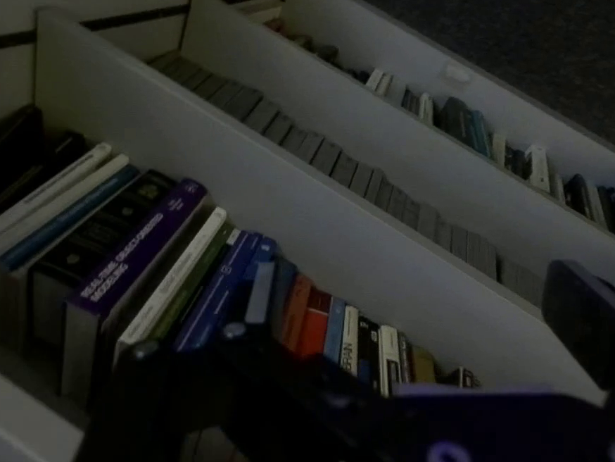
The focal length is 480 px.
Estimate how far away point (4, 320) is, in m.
0.530
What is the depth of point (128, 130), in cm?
63.9
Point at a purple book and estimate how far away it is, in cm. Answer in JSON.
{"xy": [97, 300], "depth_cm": 46.8}
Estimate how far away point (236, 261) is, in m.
0.596
